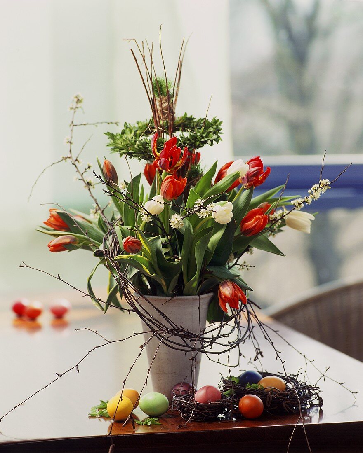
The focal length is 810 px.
From where the picture was taken, the yellow easter egg @ (272,384) is about 1.6 m away.
A string stretched from the easter egg @ (154,404) to the red tulip @ (169,155) would measure 0.5 m.
Straight-line distance, the yellow easter egg @ (272,384) to the white ceramic vase @ (166,356): 0.2 m.
Measured from the camera, the white ceramic vase @ (166,356) is 1.6 m away.
The distance from the flower arrangement @ (175,209) to the surface at (190,367) is 0.3 m.
Looking through the camera, the easter egg @ (154,404) is about 1.5 m away.
